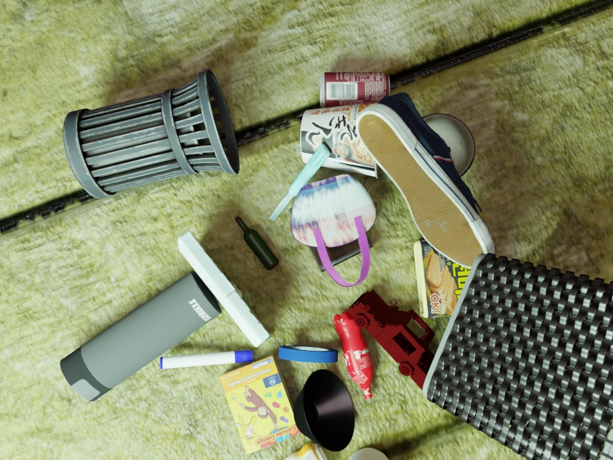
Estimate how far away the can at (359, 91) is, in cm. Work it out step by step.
Edges: (320, 90), (390, 89)
Physical size parallel to the image plane ≈ 11.7 cm
Size in pixels = sqrt((390 - 320)^2 + (90 - 89)^2) = 70 px
Focal length ≈ 590 px
Depth = focal length * physical size / size in pixels = 590 * 11.7 / 70 = 98.6 cm
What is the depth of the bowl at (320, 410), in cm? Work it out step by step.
Edges: (326, 369), (326, 449)
Physical size parallel to the image plane ≈ 12.4 cm
Size in pixels = 449 - 369 = 80 px
Depth = focal length * physical size / size in pixels = 590 * 12.4 / 80 = 91.5 cm
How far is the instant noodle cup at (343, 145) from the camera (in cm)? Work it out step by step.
Edges: (302, 160), (374, 160)
Physical size parallel to the image plane ≈ 11.7 cm
Size in pixels = 374 - 302 = 72 px
Depth = focal length * physical size / size in pixels = 590 * 11.7 / 72 = 95.9 cm
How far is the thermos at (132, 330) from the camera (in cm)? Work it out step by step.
Edges: (70, 385), (210, 290)
Physical size parallel to the image plane ≈ 26.4 cm
Size in pixels = sqrt((210 - 70)^2 + (385 - 290)^2) = 169 px
Depth = focal length * physical size / size in pixels = 590 * 26.4 / 169 = 92.2 cm
